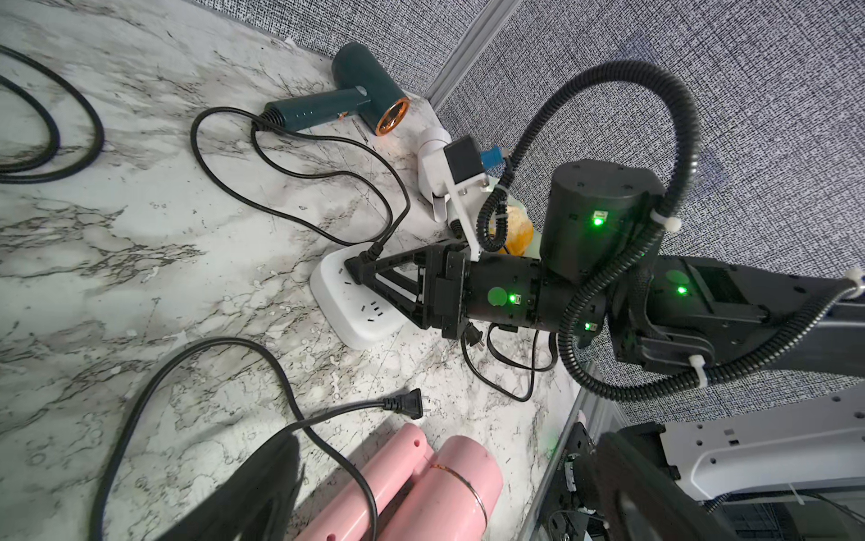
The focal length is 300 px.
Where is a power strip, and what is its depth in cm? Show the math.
Position in the image: (365, 320)
Edge pixels: (334, 252), (377, 342)
Size in the image = √((377 − 334)² + (342 − 252)²) = 100 px
Real size ≈ 9.3 cm
Depth = focal length × real size / size in the image = 300 × 9.3 / 100 = 27.9 cm
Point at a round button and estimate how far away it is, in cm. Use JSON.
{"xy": [497, 295], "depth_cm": 21.6}
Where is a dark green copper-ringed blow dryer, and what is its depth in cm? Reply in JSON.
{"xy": [367, 94], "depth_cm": 45.3}
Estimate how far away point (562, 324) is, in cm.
18.2
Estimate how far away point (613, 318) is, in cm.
19.7
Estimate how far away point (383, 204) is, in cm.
43.5
